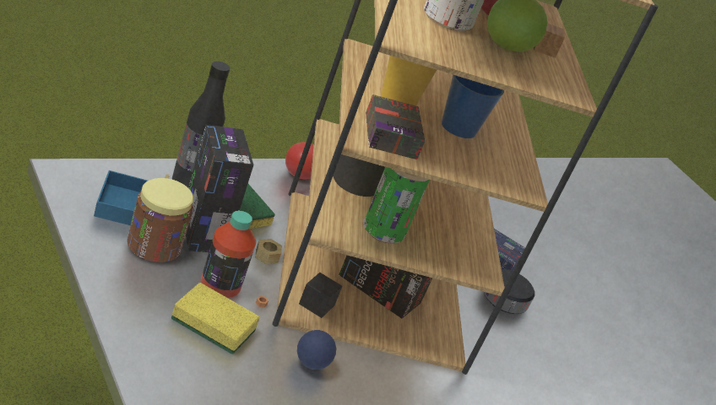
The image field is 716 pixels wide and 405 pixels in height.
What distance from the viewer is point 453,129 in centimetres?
148.0

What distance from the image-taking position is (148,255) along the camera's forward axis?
152.6 centimetres

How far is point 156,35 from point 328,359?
2.369m

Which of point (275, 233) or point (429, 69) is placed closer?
point (429, 69)

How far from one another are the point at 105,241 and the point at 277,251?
269 mm

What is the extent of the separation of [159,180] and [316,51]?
7.870ft

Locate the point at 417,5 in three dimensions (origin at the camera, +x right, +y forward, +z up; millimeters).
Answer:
(84, 1421, 277)

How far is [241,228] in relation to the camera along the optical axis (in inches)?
58.06

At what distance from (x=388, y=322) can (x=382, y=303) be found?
0.041 metres

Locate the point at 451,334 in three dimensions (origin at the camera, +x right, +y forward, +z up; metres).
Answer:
(0.149, 1.617, -0.212)

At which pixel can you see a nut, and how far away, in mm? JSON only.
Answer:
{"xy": [268, 251], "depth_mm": 1620}

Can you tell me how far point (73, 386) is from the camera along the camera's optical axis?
2.144 metres

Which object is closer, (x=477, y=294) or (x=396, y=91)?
(x=396, y=91)

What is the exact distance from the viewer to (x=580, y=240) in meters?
2.011

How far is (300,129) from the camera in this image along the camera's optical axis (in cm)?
334.0

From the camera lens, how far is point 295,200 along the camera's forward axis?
1789 mm

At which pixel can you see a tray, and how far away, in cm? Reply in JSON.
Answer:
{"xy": [118, 197], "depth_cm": 163.9}

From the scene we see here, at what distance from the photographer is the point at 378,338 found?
155.1 centimetres
